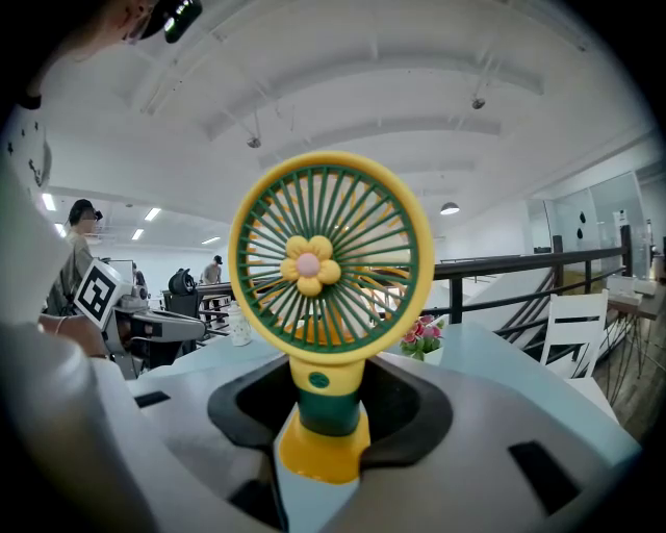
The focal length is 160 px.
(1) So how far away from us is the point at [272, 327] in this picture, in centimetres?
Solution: 6.8 cm
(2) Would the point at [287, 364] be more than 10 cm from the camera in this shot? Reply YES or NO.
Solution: NO
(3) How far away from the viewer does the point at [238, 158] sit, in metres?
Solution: 2.517 m
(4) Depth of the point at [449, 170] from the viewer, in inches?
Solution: 127.3 in
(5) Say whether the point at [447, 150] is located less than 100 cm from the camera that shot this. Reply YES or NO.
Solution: NO
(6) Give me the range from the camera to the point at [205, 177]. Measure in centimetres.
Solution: 191.5 cm
